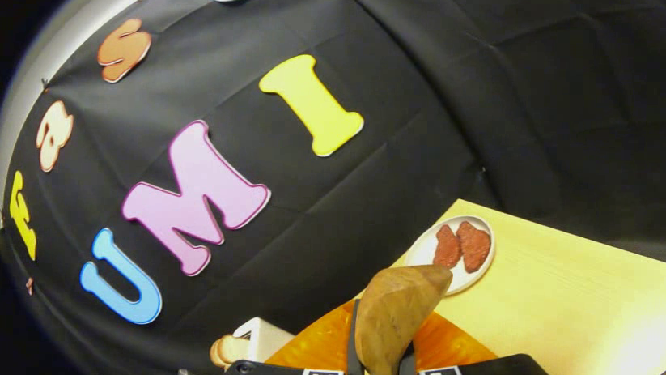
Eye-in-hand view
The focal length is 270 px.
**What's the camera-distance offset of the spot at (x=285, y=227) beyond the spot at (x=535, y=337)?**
Roughly 451 mm farther from the camera.

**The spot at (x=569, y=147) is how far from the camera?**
Its depth is about 514 mm.

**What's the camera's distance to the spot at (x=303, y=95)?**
665 mm, roughly.

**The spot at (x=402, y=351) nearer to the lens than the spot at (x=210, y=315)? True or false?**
True.

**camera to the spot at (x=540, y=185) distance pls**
Roughly 668 mm from the viewpoint.

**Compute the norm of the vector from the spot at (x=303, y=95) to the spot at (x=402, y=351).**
Somewhere around 694 mm.

